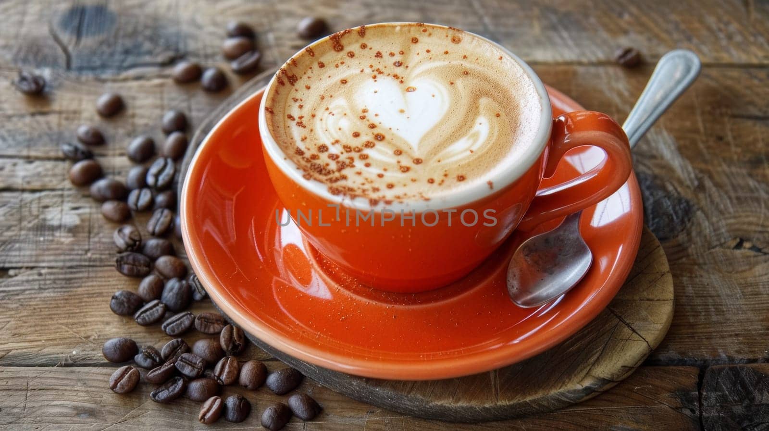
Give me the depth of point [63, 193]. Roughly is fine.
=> 15 in
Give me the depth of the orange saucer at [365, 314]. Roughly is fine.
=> 12 in
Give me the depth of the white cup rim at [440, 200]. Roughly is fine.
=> 11 in
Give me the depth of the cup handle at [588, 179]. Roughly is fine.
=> 12 in
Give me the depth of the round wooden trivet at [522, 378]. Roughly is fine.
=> 12 in
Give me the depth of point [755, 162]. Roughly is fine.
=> 15 in
